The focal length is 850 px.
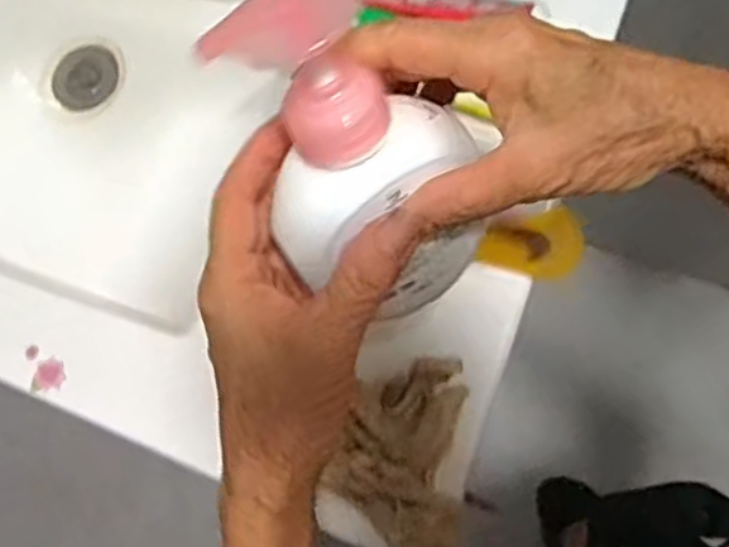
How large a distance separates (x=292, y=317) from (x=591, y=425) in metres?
0.961

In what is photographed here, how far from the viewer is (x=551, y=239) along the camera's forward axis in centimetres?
48.7

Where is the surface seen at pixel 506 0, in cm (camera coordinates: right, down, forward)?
(8.1, -16.3, 51.2)

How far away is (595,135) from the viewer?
0.295 metres

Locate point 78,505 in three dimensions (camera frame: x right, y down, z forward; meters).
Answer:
(-0.473, 0.381, 1.372)

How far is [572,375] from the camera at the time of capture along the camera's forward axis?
119.7cm

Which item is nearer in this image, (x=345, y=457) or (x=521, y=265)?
(x=345, y=457)

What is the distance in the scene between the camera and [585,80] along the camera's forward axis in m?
0.292

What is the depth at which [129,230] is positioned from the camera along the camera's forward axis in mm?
651

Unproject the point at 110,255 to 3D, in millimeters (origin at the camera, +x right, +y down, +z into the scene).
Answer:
(-200, -14, 645)

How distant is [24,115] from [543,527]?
867 millimetres

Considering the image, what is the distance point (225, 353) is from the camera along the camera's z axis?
315mm

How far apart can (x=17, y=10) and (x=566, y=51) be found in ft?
1.910

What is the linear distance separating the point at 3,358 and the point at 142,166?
8.72 inches

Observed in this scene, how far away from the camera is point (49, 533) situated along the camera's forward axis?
4.407 ft

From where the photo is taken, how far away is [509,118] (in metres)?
0.300

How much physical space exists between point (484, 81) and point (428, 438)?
0.732 feet

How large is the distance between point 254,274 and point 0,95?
0.495 m

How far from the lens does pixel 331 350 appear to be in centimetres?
30.1
